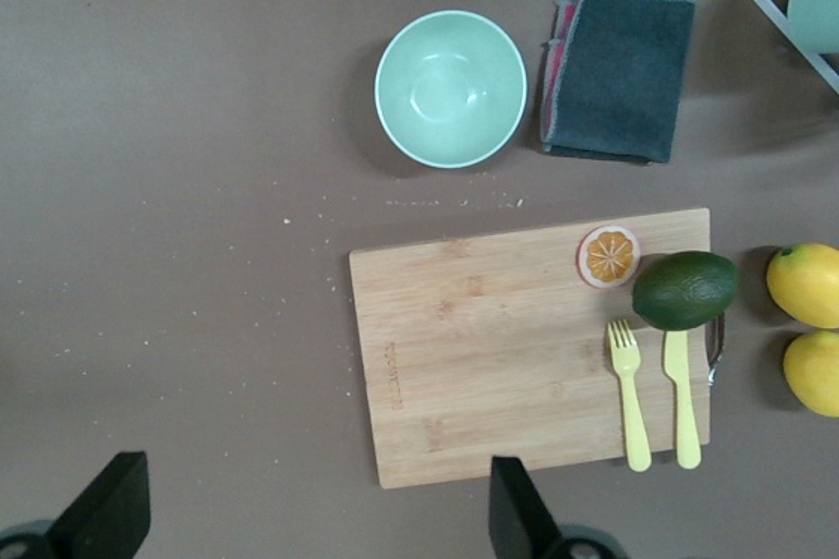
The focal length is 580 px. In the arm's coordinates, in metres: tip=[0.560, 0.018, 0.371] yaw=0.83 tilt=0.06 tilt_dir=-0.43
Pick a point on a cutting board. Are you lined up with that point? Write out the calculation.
Cutting board: pixel (484, 349)
Going straight down, the gripper lands at: (339, 253)
Error right in the picture ≈ 0.133 m
Error up in the picture ≈ -0.092 m
Picture right, in the arm's axes = (cos(yaw), sin(yaw)) = (cos(0.83), sin(0.83)) = (0.675, 0.738)
Picture up, in the arm's axes = (-sin(yaw), cos(yaw)) = (-0.738, 0.675)
Move = error right × picture right + error up × picture up = 0.133 × (0.675, 0.738) + (-0.092) × (-0.738, 0.675) = (0.158, 0.036) m
Target = tip + move = (0.560, 0.018) + (0.158, 0.036) = (0.718, 0.054) m
Length of the move = √(0.158² + 0.036²) = 0.162 m
Lined up (within 0.02 m)? 0.162 ≥ 0.02, so no
